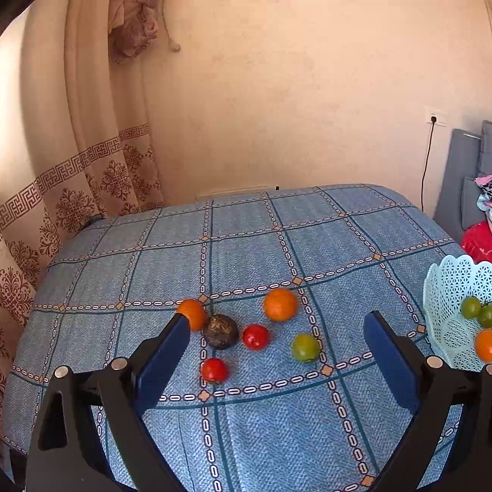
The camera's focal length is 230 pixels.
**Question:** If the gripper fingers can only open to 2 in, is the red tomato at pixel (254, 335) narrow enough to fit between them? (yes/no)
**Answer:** Yes.

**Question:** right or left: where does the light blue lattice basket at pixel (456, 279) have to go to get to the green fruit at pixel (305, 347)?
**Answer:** Left.

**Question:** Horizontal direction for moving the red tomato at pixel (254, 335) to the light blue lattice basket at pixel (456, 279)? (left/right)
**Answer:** Right.

